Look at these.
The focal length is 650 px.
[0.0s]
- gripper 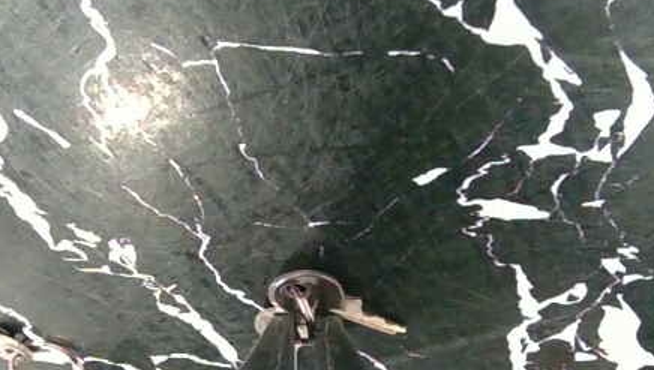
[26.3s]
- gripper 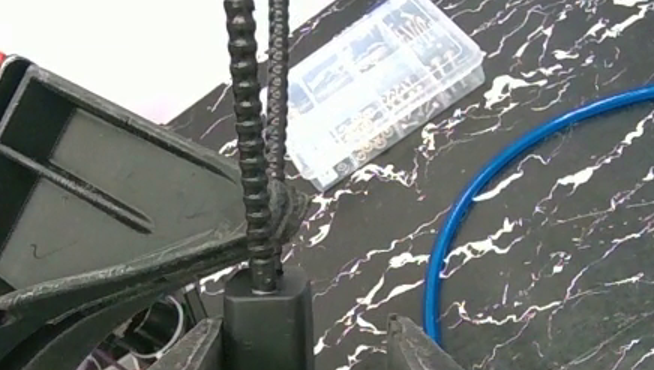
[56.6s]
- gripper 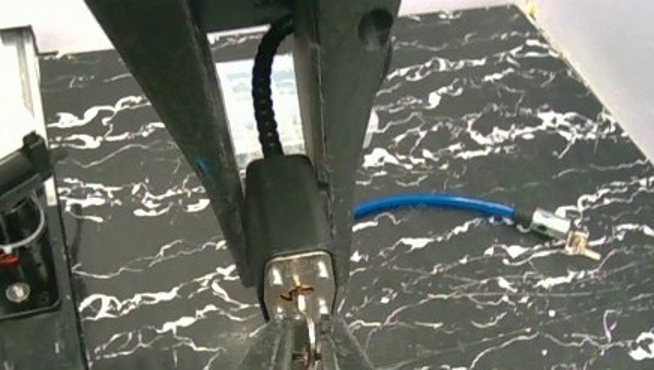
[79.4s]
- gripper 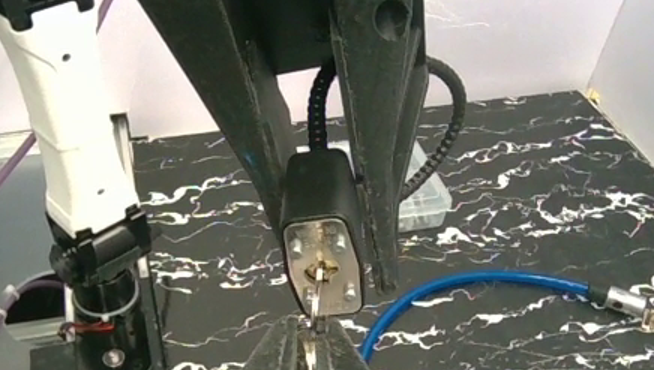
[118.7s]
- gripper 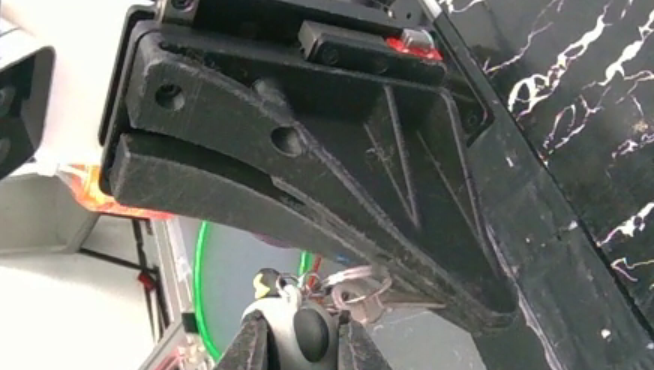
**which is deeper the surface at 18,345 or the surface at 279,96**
The surface at 18,345.

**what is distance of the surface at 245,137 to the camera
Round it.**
About 18 centimetres.

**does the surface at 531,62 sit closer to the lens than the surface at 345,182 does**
No.

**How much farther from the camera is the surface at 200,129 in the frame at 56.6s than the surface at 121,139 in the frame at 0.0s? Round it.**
3 centimetres.

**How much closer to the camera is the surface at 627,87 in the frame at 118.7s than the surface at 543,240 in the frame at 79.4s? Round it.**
36 centimetres.

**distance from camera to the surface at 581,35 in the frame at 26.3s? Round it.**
About 62 centimetres.

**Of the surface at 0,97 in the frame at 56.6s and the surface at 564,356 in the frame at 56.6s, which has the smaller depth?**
The surface at 0,97 in the frame at 56.6s.

